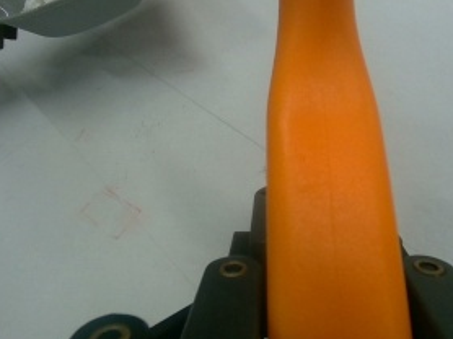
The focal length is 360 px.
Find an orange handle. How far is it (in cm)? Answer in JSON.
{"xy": [339, 326], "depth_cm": 6.4}
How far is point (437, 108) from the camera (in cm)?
22.7
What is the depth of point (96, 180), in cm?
25.6
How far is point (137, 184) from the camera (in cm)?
24.6
